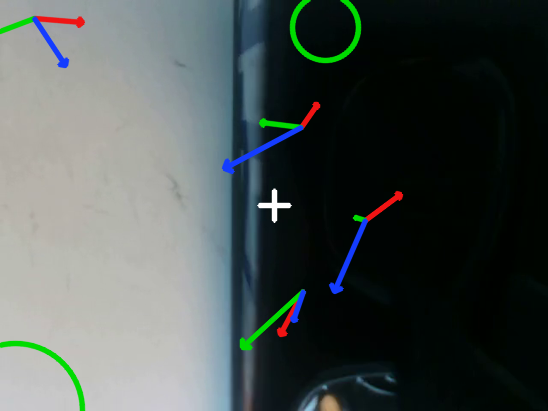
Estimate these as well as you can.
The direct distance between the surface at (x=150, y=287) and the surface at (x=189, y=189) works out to 3.0 cm.
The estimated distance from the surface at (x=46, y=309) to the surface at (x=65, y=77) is 6.3 cm.
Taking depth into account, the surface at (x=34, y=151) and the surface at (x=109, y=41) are 3.5 cm apart.
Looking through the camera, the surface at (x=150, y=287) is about 14.5 cm away.
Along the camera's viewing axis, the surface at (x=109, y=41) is 13.4 cm out.
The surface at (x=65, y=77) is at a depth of 13.5 cm.
